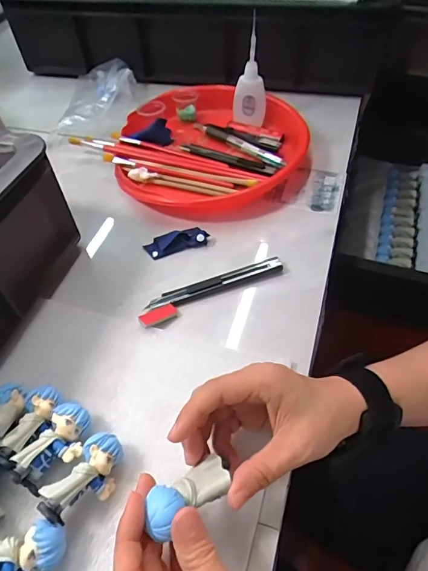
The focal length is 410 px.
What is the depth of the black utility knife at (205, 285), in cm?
40.1
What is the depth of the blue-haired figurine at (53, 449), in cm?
29.9
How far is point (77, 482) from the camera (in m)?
0.266
